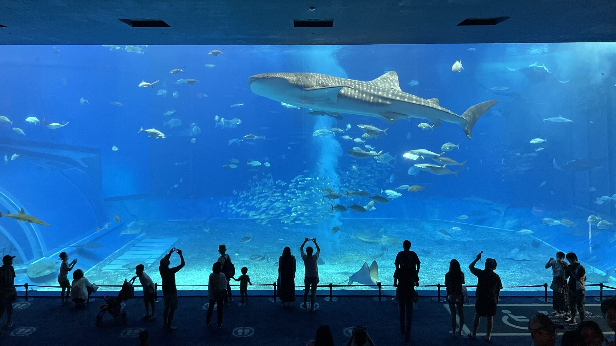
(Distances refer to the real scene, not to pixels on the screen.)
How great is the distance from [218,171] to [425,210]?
111 ft

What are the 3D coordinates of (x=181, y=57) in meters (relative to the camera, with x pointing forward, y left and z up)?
(42.88, 16.51, 15.12)

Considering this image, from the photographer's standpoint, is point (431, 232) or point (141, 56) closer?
point (431, 232)

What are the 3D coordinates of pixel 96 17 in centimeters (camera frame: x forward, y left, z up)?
(443, 284, 210)

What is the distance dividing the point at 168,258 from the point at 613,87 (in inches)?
1107

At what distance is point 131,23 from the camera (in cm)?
479

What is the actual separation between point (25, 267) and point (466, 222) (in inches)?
1054

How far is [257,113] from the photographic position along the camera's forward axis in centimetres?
6006

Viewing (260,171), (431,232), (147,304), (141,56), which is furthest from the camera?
(141,56)

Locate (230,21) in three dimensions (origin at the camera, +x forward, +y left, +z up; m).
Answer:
(4.68, 1.11, 2.16)

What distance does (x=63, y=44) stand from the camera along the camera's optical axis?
576cm

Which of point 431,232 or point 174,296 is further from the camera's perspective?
point 431,232

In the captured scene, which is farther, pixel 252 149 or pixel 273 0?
pixel 252 149

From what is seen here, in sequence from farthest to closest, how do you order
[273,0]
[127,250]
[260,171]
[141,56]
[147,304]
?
[141,56] > [260,171] > [127,250] > [147,304] > [273,0]

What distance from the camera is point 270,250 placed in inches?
616

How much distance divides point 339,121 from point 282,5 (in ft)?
93.2

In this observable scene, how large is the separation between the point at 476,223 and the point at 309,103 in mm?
21860

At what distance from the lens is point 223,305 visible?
5.32 m

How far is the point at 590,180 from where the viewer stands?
18.8 m

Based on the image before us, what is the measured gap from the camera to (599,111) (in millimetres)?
20656

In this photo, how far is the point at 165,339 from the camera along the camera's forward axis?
13.8 feet

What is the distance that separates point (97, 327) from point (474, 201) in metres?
30.8

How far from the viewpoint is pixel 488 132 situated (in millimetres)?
45594
